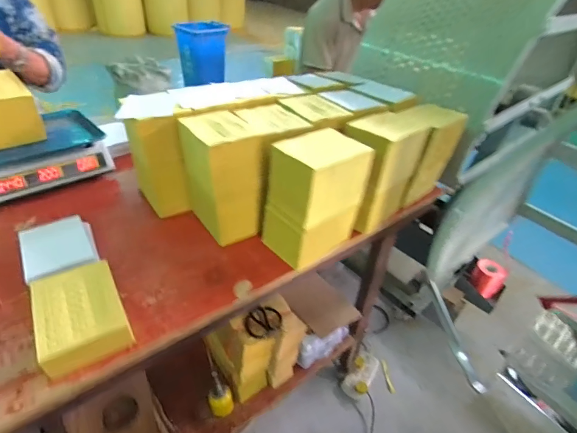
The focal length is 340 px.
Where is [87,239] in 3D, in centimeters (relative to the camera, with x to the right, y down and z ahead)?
(-40.3, 4.6, 68.0)

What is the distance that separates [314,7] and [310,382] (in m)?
1.495

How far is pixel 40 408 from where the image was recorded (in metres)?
0.464

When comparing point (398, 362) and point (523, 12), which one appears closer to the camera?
point (523, 12)

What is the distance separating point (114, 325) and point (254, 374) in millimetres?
546

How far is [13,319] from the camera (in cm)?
56.2

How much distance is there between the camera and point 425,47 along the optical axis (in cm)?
98.9

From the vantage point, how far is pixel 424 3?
0.973m

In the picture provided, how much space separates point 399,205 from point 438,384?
1091mm

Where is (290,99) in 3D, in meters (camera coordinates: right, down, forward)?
(0.005, -0.287, 0.831)

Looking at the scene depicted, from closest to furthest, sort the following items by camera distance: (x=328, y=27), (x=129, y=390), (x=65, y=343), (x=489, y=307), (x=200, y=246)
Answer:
(x=65, y=343) < (x=200, y=246) < (x=129, y=390) < (x=328, y=27) < (x=489, y=307)

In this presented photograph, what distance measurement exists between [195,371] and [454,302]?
1.260 meters

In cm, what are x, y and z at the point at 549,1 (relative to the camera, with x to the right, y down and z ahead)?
(64.5, -53.1, 83.5)

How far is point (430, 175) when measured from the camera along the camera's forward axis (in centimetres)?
85.5

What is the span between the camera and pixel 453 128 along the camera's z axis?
0.772 metres

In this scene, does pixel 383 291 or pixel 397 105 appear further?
pixel 383 291

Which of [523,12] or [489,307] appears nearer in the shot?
[523,12]

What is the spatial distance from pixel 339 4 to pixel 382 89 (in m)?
0.550

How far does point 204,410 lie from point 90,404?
1.013 ft

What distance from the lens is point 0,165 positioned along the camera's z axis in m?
0.771

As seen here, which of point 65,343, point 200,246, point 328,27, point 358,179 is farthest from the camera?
point 328,27

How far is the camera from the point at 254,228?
0.749m

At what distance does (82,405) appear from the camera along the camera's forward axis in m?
0.804
